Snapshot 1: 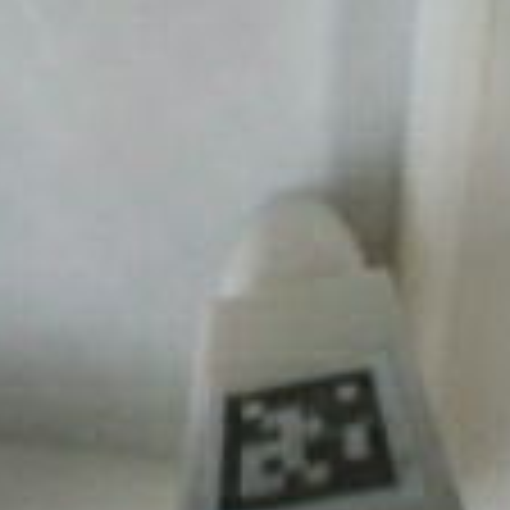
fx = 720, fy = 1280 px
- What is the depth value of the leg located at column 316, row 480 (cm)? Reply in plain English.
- The leg located at column 316, row 480 lies at roughly 8.1 cm from the camera.
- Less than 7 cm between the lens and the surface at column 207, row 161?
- no
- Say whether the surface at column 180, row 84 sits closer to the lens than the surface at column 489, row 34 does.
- no
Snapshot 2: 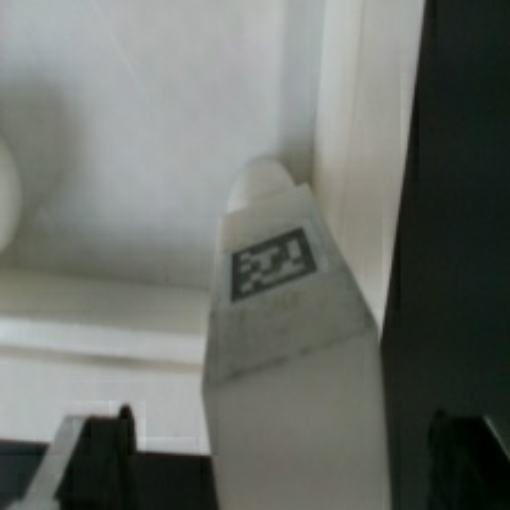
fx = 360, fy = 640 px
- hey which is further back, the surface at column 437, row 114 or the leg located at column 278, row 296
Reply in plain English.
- Between the surface at column 437, row 114 and the leg located at column 278, row 296, the object deeper in the scene is the surface at column 437, row 114.
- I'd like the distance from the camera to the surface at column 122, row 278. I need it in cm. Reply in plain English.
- Along the camera's viewing axis, the surface at column 122, row 278 is 15.5 cm out.
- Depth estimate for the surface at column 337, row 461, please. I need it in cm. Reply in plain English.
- The distance between the lens and the surface at column 337, row 461 is 6.7 cm.
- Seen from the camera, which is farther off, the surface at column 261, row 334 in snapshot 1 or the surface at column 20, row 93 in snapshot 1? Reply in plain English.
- Of the surface at column 261, row 334 in snapshot 1 and the surface at column 20, row 93 in snapshot 1, the more distant from the viewpoint is the surface at column 20, row 93 in snapshot 1.
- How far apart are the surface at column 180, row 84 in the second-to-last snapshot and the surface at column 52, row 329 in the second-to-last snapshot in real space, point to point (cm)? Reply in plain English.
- The 3D distance between the surface at column 180, row 84 in the second-to-last snapshot and the surface at column 52, row 329 in the second-to-last snapshot comes to 4.0 cm.
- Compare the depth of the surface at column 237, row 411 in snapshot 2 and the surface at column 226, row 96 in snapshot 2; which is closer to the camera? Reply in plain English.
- Looking at the surface at column 237, row 411 in snapshot 2 and the surface at column 226, row 96 in snapshot 2, what sits nearer the lens is the surface at column 237, row 411 in snapshot 2.
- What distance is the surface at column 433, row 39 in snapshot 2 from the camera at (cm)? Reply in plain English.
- The z-distance from the camera to the surface at column 433, row 39 in snapshot 2 is 14.7 cm.
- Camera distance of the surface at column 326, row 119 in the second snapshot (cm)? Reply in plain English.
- From where the picture was taken, the surface at column 326, row 119 in the second snapshot is about 13.2 cm away.
